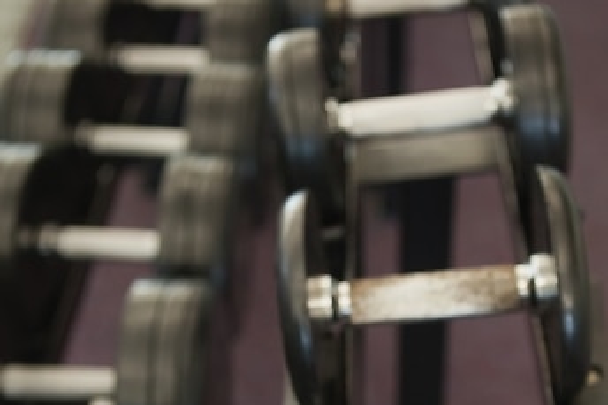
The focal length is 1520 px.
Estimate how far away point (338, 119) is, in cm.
123.6
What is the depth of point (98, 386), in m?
1.43
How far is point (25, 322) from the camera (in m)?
1.45
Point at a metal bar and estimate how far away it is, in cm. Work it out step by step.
Position in the image: (433, 296)
Opposite edges: (338, 303), (527, 287)
Span in pixels = sqrt((527 - 338)^2 + (303 - 287)^2) = 190 px
Physical span ≈ 13.4 cm
Depth = focal length * physical span / span in pixels = 1520 * 13.4 / 190 = 107.2 cm
